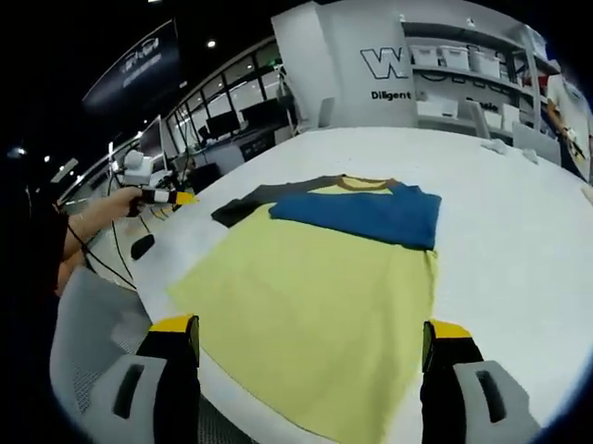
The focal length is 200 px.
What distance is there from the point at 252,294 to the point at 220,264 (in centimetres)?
10.1

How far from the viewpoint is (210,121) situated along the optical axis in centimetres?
221.0

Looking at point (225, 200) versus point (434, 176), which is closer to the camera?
point (434, 176)

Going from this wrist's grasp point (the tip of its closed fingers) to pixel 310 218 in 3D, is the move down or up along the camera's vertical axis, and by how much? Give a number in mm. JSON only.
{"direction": "up", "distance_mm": 78}

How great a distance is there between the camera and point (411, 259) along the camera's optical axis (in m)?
0.222

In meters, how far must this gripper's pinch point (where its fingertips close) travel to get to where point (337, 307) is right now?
0.080

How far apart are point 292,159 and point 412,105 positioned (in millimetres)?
2264

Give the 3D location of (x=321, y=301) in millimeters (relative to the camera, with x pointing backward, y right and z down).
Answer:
(-210, 17, 78)

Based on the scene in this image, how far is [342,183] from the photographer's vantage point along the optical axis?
0.419m

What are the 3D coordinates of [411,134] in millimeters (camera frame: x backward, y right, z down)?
(-709, 470, -438)

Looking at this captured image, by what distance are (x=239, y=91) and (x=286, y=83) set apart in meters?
1.940

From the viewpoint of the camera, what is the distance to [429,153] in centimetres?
49.8

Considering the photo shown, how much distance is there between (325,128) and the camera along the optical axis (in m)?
2.079

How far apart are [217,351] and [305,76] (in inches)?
109.90

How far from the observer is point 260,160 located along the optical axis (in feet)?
2.612

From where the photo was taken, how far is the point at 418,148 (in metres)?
0.543

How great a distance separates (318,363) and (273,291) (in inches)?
4.28

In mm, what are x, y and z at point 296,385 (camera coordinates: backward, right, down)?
(-139, -9, 141)

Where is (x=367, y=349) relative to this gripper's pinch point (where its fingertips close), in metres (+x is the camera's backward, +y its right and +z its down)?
(-0.026, 0.045, 0.055)

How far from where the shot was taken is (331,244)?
11.01 inches

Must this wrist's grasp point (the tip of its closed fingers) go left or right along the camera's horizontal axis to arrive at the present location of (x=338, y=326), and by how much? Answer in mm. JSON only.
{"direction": "right", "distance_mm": 21}

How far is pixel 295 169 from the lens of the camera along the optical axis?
0.576 m

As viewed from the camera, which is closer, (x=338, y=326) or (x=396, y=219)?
(x=338, y=326)

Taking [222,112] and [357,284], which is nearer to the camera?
[357,284]

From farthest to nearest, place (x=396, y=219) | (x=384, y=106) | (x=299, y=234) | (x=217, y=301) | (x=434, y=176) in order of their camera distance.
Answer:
(x=384, y=106) → (x=434, y=176) → (x=299, y=234) → (x=396, y=219) → (x=217, y=301)

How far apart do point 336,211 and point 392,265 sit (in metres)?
0.147

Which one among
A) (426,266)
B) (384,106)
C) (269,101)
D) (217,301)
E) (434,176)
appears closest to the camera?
(426,266)
